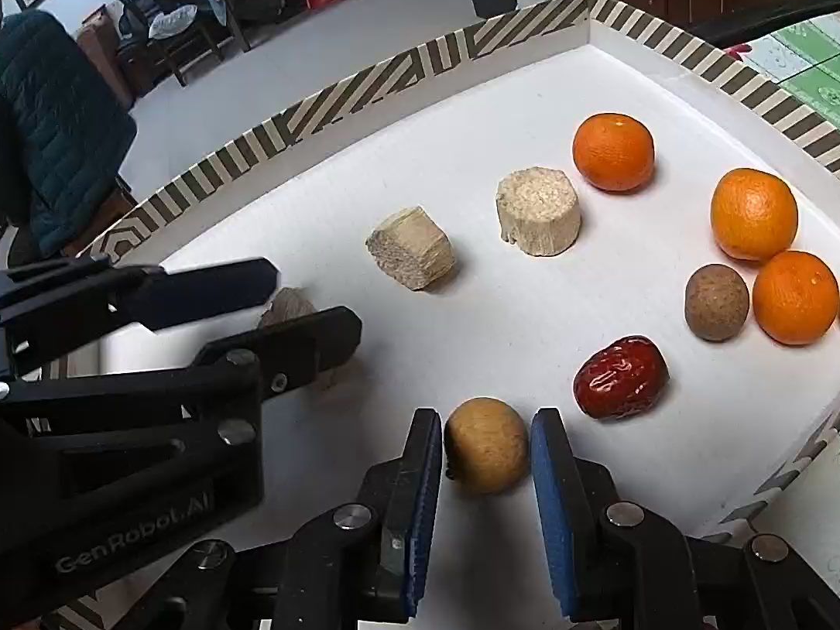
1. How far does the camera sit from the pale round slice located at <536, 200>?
164 mm
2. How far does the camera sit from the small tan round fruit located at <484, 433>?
116 mm
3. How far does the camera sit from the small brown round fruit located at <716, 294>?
131 mm
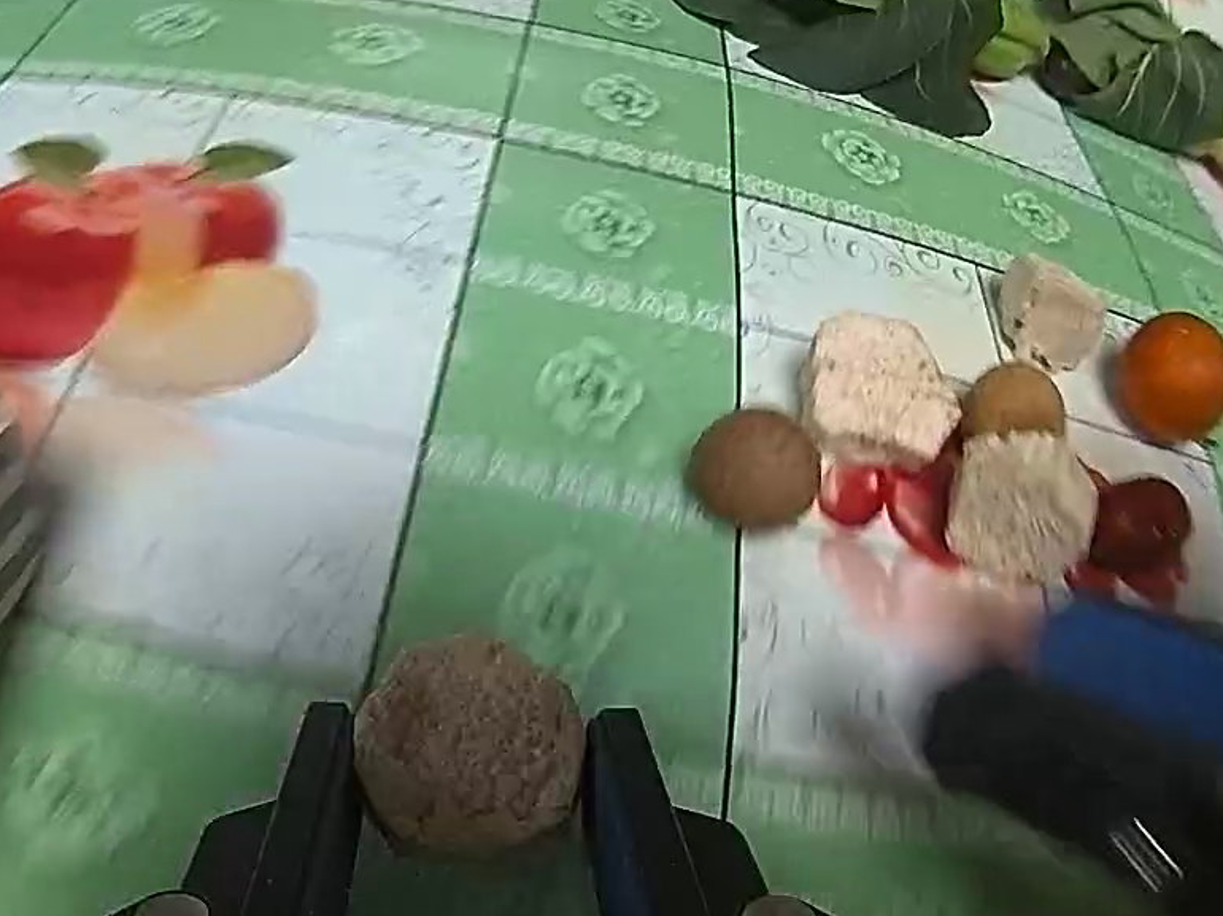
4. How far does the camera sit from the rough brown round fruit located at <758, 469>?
160 mm
